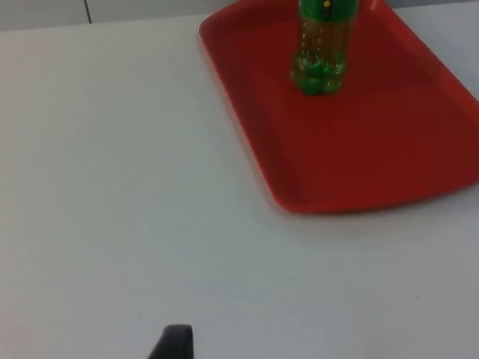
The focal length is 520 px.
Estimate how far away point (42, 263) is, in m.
0.478
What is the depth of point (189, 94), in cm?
62.6
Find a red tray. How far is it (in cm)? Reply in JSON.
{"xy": [391, 141], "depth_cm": 56.2}
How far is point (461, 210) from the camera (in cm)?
50.1
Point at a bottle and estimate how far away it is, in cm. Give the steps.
Position in the image: (325, 21)
Edges: (299, 43), (345, 48)
Apparent size = √((345 − 299)² + (48 − 43)²) = 46 px
True size ≈ 5.0 cm
Depth = focal length × true size / apparent size = 520 × 5.0 / 46 = 56.5 cm
